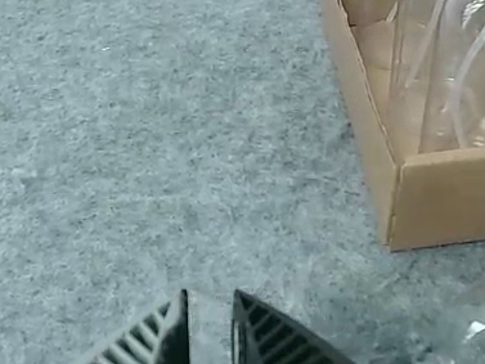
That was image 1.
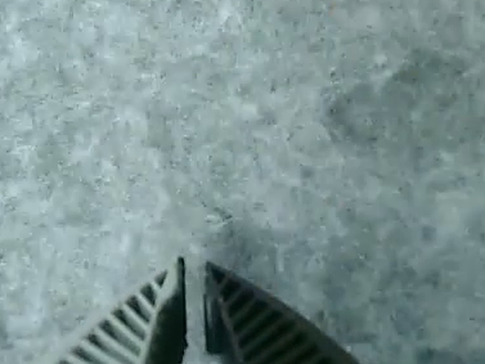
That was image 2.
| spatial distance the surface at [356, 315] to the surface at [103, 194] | 3 in |
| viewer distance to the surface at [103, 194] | 7 in |
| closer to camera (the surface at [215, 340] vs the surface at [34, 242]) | the surface at [215, 340] |
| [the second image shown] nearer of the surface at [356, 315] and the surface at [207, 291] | the surface at [207, 291] |
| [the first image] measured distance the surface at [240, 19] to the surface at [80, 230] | 6 in |
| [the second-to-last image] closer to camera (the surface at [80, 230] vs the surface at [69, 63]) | the surface at [80, 230] |
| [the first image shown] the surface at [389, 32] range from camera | 12 in |
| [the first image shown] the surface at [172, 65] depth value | 13 in |
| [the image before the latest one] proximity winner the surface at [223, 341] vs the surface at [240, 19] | the surface at [223, 341] |
